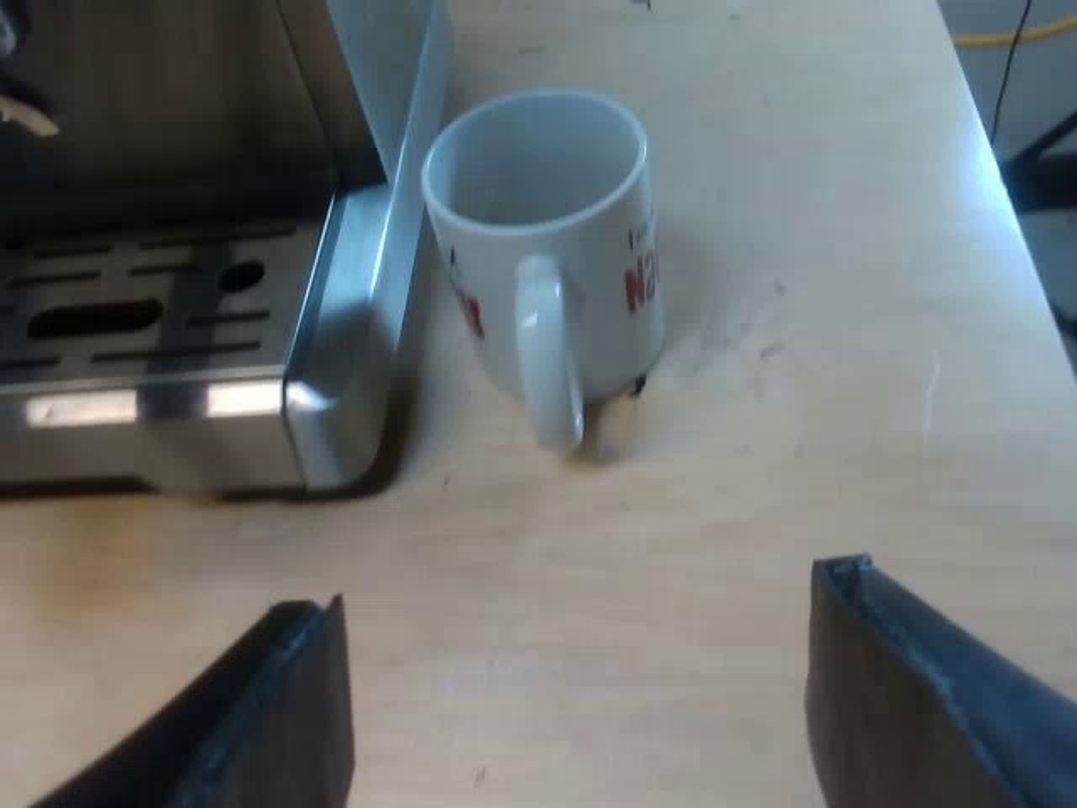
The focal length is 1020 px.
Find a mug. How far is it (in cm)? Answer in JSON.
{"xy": [547, 253], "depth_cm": 34.5}
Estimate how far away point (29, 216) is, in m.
0.451
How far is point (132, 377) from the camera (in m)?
0.377
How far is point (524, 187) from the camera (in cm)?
41.2
